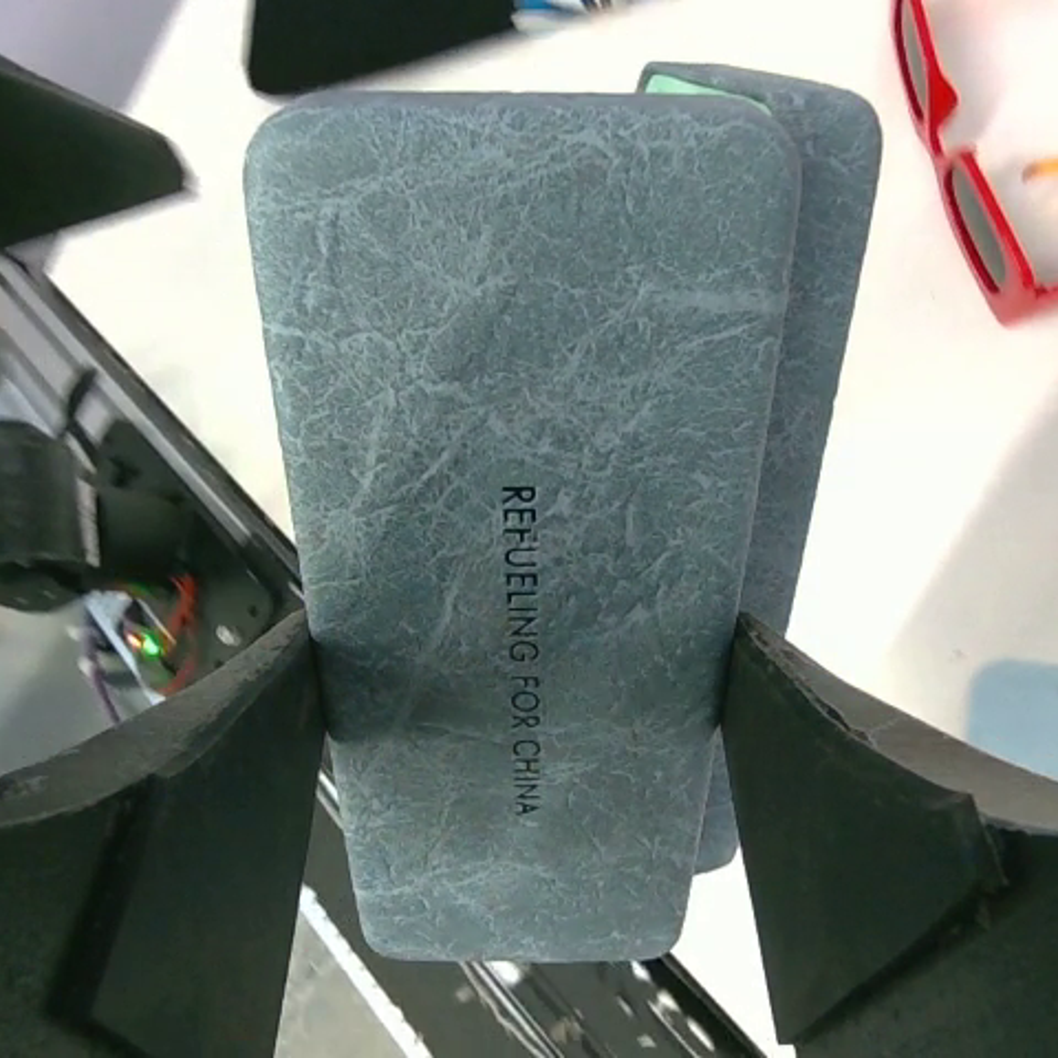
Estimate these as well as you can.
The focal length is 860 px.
I'm wondering whether the grey-blue case located at [525, 292] is less wide than 10 cm. -> yes
